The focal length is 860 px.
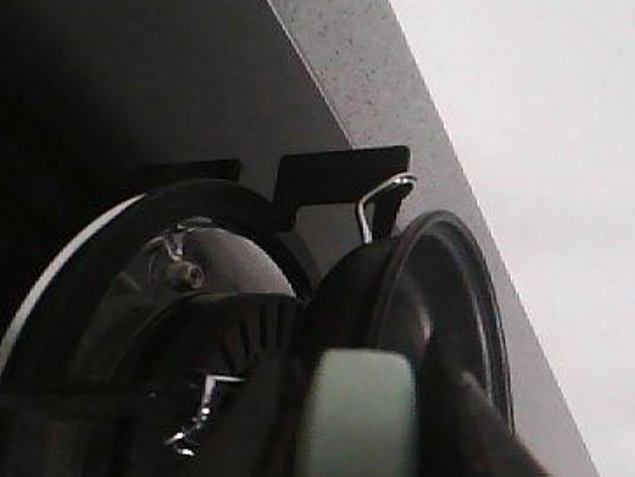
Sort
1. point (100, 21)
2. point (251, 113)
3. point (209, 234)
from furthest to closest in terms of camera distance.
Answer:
point (251, 113) > point (209, 234) > point (100, 21)

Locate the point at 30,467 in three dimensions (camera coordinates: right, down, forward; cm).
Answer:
(-6.6, 5.3, 20.6)

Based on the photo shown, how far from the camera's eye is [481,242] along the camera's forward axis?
584mm

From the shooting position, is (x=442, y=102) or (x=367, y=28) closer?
(x=367, y=28)

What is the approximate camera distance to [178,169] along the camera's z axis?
0.284 meters

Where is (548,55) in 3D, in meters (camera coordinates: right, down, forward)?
(0.123, -0.098, 0.453)

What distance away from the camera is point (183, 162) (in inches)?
11.29

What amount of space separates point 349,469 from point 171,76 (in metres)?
0.206

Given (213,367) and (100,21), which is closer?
(213,367)

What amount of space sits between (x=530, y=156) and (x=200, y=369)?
1.144 feet

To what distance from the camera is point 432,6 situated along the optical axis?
0.448 m

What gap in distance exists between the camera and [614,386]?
75.8 centimetres

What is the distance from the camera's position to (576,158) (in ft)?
1.692

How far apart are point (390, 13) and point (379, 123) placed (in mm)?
64

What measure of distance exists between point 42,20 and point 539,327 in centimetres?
55.2

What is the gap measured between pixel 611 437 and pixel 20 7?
773mm

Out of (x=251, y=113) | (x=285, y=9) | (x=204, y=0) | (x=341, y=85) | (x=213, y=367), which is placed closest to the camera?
(x=213, y=367)

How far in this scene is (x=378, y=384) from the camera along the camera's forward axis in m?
0.108

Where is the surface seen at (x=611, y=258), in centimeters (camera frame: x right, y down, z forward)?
(20.6, 1.4, 59.2)

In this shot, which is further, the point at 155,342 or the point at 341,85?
the point at 341,85

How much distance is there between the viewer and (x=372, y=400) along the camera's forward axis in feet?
0.347

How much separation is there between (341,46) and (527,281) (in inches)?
12.49

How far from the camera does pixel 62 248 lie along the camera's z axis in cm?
23.5
